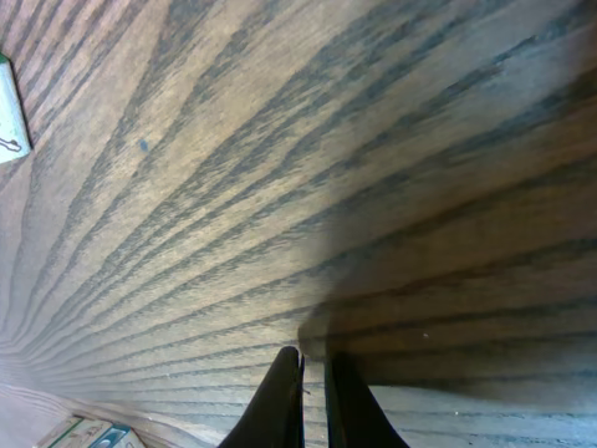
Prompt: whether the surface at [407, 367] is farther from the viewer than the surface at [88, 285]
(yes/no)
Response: no

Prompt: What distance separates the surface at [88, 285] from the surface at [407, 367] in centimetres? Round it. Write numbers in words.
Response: thirteen centimetres

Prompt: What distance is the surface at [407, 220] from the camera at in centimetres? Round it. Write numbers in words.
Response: seven centimetres

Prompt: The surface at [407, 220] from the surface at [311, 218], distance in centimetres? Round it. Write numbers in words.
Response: two centimetres

